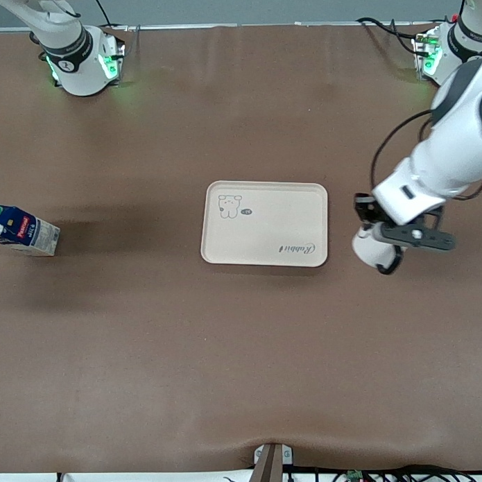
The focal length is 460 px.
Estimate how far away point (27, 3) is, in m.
1.020
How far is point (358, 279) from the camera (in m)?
1.085
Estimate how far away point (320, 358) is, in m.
1.021
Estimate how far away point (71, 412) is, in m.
0.990
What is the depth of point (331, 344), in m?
1.029
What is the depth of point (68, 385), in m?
1.011
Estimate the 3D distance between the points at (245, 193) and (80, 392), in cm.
59.6
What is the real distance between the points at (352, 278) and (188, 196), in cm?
45.9
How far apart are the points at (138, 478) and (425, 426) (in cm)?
61.2
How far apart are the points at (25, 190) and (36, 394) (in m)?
0.514
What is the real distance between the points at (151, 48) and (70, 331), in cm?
82.4
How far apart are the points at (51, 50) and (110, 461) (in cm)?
96.6
